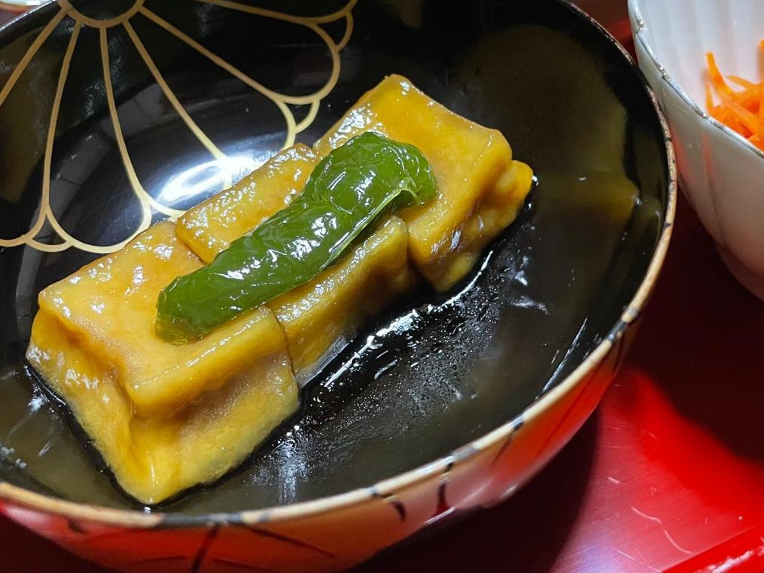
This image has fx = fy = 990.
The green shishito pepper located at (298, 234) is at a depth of 6 in.
